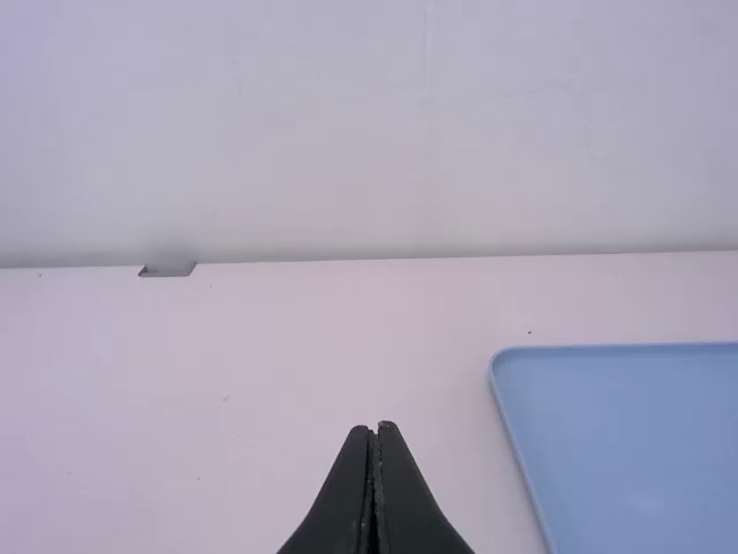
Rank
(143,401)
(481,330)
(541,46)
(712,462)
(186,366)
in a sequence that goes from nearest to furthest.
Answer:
(712,462), (143,401), (186,366), (481,330), (541,46)

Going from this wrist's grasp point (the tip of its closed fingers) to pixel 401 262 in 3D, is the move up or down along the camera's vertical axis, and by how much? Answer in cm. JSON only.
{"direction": "up", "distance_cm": 5.9}

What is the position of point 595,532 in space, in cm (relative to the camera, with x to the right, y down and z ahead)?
(13.5, 14.9, 26.8)

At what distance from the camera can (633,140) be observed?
1.749ft

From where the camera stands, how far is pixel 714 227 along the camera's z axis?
23.31 inches

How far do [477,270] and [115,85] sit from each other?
1.505 ft

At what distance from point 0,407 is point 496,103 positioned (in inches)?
22.04

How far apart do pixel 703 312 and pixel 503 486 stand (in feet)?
1.053

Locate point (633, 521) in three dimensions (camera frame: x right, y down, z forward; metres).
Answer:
(0.161, 0.146, 0.273)

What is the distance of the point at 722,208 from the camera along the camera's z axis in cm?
57.8

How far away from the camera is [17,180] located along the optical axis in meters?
0.541

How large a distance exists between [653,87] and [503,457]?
451 millimetres

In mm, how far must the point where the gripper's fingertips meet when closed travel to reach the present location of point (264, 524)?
229

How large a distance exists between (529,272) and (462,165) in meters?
0.151

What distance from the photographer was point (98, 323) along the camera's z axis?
1.523 feet

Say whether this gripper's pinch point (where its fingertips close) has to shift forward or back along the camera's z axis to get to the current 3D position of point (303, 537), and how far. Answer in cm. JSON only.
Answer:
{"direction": "back", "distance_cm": 4.0}

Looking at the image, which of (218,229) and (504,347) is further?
(218,229)

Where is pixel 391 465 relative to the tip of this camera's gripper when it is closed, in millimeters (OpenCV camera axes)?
(3, -5, -22)

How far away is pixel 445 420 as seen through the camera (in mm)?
348

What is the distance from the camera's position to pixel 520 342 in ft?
1.400

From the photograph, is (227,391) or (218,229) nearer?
(227,391)

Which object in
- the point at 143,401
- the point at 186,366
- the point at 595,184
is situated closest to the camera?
the point at 143,401

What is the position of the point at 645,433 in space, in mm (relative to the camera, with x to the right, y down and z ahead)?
(202, 111, 330)

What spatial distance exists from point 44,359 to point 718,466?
556 millimetres

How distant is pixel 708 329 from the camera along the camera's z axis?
438 millimetres

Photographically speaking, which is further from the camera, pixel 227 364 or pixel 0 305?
pixel 0 305

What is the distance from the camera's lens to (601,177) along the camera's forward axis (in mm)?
555
